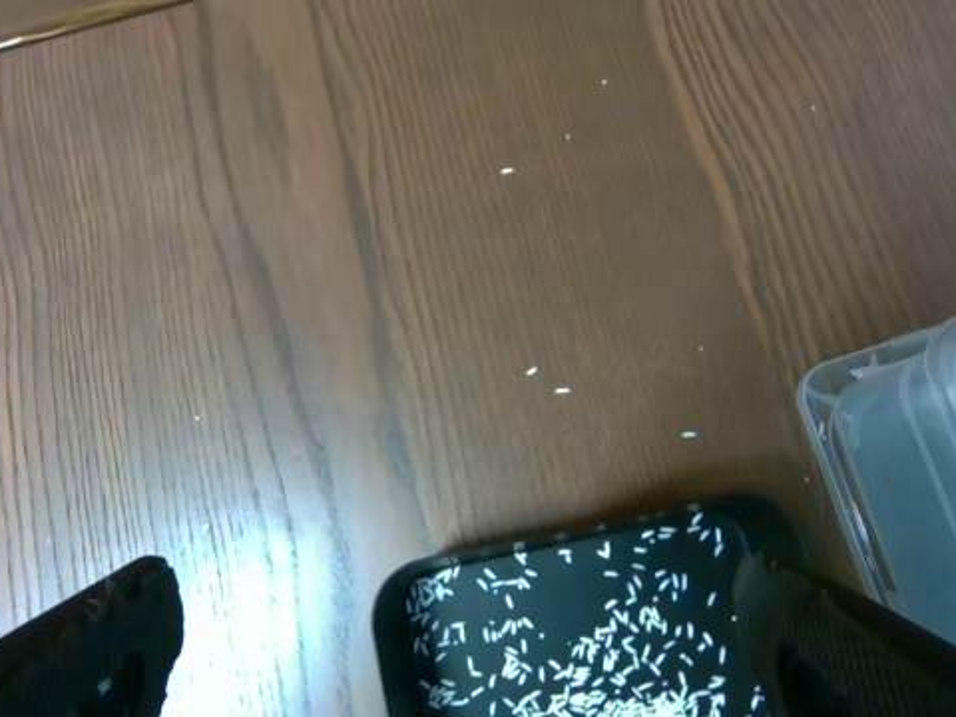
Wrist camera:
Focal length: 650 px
how far from the black tray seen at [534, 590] are the gripper tips right now

23.4 cm

